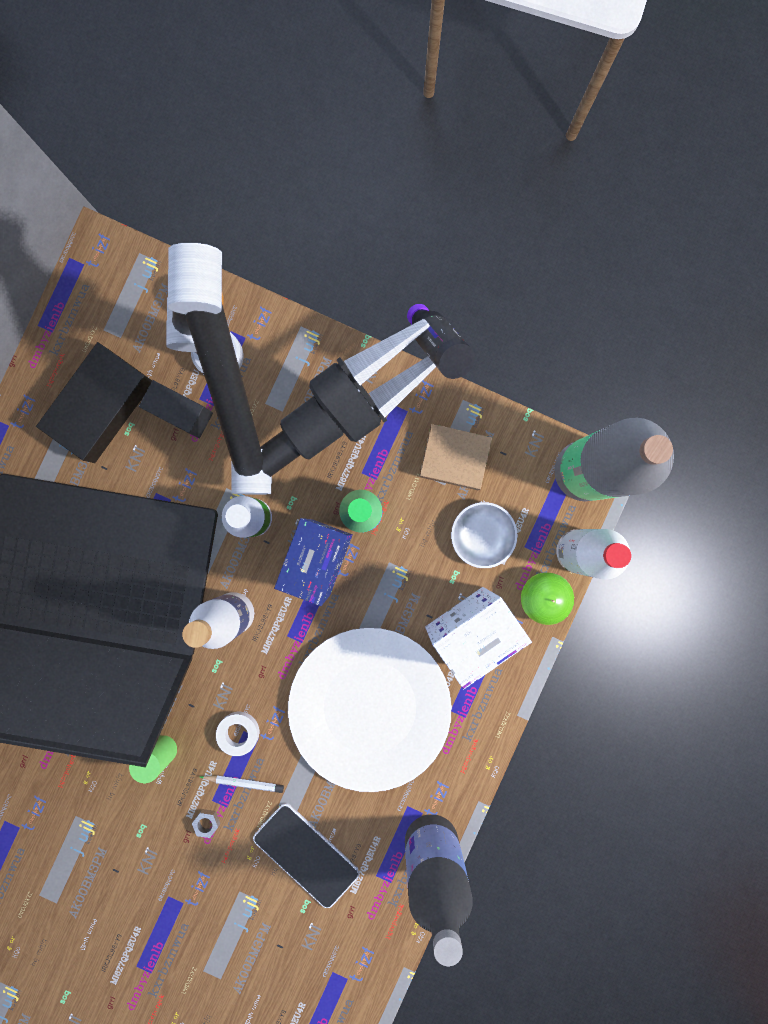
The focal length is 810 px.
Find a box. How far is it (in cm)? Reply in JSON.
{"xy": [94, 404], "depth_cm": 111.4}
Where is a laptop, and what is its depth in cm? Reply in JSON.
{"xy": [95, 615], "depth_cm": 114.4}
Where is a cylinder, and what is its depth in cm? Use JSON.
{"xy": [157, 760], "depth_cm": 106.5}
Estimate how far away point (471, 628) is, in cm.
97.8
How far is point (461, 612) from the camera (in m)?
1.064
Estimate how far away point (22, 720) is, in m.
1.008
